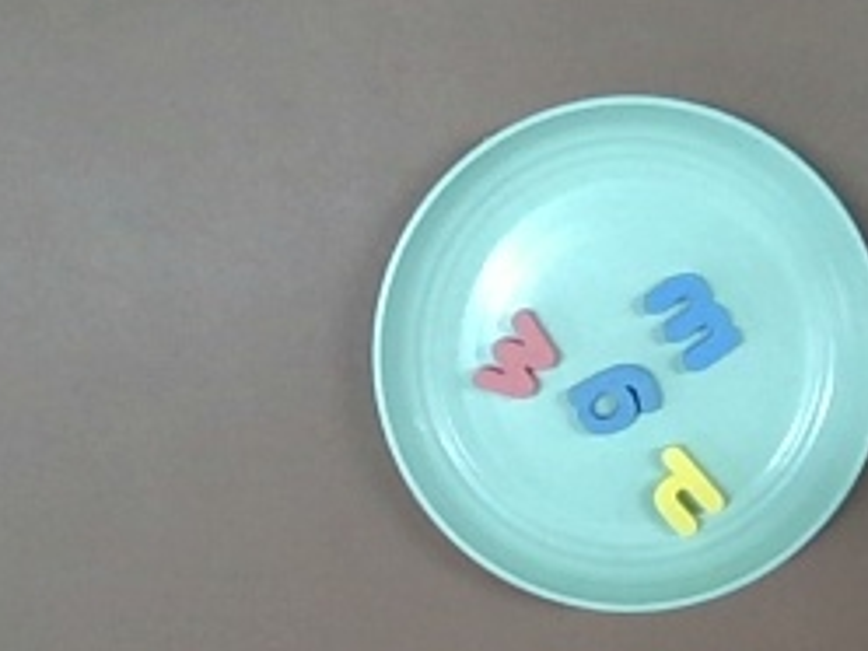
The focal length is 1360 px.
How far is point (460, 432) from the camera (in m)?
0.547
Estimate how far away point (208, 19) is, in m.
0.525
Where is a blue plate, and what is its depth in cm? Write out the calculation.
Pixel: (631, 309)
Edge pixels: (631, 99), (631, 610)
Size in pixels = 610 - 99 = 511 px
Real size ≈ 19.9 cm
Distance from the camera = focal length · real size / size in pixels = 1360 · 19.9 / 511 = 53.0 cm
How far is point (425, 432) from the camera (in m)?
0.540
